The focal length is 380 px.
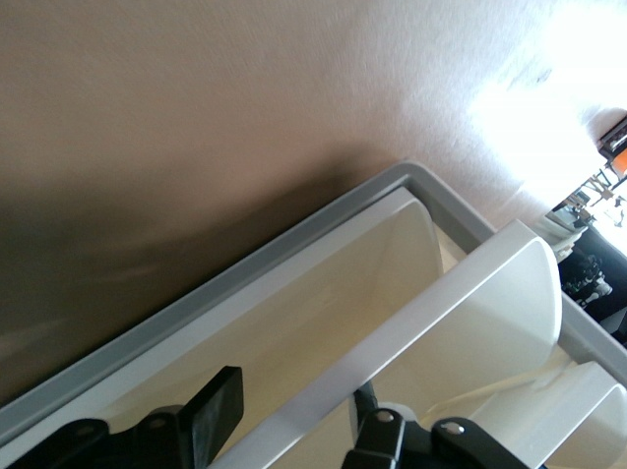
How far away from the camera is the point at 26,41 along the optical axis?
8.0cm

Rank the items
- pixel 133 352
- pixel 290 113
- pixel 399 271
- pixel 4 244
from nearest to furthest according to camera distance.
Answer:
pixel 4 244 < pixel 290 113 < pixel 133 352 < pixel 399 271

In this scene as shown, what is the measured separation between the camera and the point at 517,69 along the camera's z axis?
0.236 meters

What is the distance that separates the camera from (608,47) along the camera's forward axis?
0.315 m

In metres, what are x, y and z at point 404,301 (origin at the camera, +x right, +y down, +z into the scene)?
(0.075, 0.056, 0.315)

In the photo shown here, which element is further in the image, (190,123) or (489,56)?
(489,56)

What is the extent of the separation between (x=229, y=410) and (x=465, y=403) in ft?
0.670

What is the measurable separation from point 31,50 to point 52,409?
0.159m

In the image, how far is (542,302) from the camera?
184 millimetres

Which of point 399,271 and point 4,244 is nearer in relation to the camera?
point 4,244

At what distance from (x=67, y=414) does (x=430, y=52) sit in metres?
0.229

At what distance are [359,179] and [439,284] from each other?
9.1 centimetres

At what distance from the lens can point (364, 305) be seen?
0.345 m

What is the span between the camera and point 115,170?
117mm

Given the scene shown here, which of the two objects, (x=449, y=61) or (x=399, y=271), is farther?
(x=399, y=271)

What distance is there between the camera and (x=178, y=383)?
0.201 metres

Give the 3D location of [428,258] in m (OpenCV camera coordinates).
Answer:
(0.078, 0.016, 0.256)

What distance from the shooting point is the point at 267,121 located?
14.0 cm

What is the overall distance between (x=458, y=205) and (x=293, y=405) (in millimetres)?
153

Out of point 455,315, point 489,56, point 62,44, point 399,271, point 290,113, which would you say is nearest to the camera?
point 62,44

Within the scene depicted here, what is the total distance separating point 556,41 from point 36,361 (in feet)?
1.110

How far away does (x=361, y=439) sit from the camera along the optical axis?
0.099 m

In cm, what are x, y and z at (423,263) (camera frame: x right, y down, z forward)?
(7.7, 2.1, 26.4)
